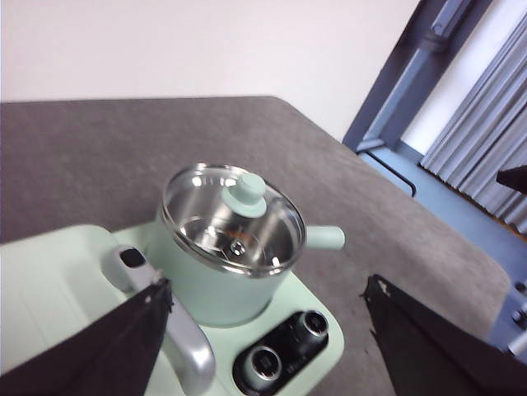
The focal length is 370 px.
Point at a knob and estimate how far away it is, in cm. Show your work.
Pixel: (262, 366)
Edges: (246, 382), (275, 352)
Apparent span = √((275 − 246)² + (382 − 352)²) = 42 px
Real span ≈ 3.7 cm
Distance = focal length × real span / apparent span = 370 × 3.7 / 42 = 32.6 cm
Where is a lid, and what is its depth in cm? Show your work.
Pixel: (224, 214)
Edges: (164, 189), (299, 249)
Apparent span = √((299 − 164)² + (249 − 189)²) = 148 px
Real span ≈ 15.2 cm
Distance = focal length × real span / apparent span = 370 × 15.2 / 148 = 38.0 cm
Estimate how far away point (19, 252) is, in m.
0.327
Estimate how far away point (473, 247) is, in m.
0.861
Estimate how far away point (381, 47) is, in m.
1.384
